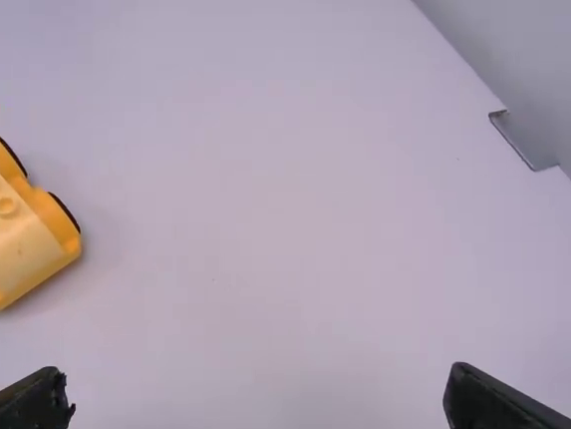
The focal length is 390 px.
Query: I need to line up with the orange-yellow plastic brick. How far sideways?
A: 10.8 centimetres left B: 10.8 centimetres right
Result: A: 10.8 centimetres left
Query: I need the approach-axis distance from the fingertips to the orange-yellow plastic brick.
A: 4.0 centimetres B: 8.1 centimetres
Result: B: 8.1 centimetres
